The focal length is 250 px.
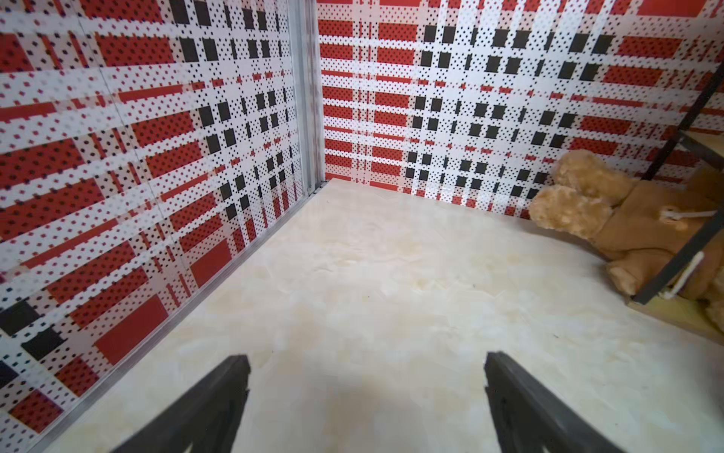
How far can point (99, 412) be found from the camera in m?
0.213

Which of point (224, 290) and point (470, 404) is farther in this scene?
point (224, 290)

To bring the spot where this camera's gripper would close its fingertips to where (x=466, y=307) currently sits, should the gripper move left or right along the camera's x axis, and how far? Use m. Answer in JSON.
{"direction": "right", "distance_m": 0.126}

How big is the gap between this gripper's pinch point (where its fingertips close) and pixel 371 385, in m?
0.173

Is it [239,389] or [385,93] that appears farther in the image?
[385,93]

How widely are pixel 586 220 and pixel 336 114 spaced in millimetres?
476

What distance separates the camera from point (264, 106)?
431 mm

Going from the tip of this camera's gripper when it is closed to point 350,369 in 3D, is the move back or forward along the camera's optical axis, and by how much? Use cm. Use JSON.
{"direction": "forward", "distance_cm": 15.7}

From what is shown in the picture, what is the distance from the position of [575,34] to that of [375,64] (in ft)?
1.012

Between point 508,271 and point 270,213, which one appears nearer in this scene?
point 508,271

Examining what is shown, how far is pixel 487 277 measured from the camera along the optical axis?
363mm

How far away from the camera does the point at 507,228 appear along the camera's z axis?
46.8cm

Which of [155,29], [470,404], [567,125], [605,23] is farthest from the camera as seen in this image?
[567,125]

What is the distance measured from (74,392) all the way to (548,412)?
1.322 ft

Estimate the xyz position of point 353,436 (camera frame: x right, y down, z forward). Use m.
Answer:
(-0.010, 0.164, 0.209)

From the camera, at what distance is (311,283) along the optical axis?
33.8cm

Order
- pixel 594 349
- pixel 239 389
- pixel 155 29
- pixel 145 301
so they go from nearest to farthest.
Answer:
pixel 239 389
pixel 155 29
pixel 594 349
pixel 145 301

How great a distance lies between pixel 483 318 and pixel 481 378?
71mm

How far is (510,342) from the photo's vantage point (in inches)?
11.18

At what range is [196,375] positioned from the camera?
0.786 feet

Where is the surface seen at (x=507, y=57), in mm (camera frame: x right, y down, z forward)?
(230, -253, 413)

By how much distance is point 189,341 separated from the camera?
0.872ft

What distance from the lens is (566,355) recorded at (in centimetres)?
27.5

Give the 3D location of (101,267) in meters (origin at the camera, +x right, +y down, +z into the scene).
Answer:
(-0.264, 0.041, 0.253)

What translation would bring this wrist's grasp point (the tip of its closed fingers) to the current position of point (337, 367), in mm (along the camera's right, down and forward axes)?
(-29, 83, 158)

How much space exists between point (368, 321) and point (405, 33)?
1.440ft

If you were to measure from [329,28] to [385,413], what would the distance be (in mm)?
554
